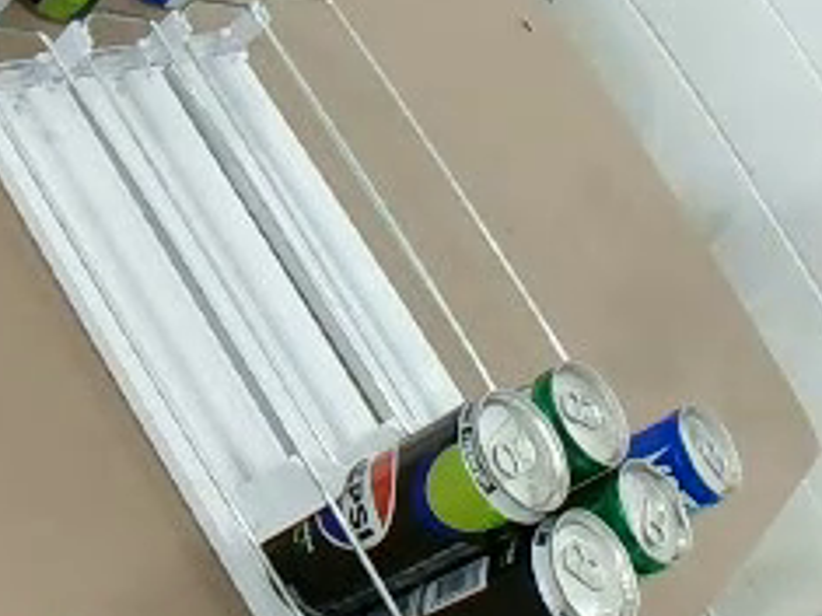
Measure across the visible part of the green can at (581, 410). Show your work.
Actual span ~ 5.0 cm
Edge pixels: (560, 368), (611, 471)
Span in the image = sqrt((611 - 560)**2 + (471 - 368)**2) = 115 px
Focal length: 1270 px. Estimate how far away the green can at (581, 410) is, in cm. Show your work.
Distance from the camera = focal length * actual span / span in the image = 1270 * 5.0 / 115 = 55.2 cm
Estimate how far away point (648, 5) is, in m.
2.022
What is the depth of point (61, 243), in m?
0.587
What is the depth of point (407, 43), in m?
0.901
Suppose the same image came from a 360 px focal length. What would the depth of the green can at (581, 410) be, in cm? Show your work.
Distance from the camera = focal length * actual span / span in the image = 360 * 5.0 / 115 = 15.7 cm
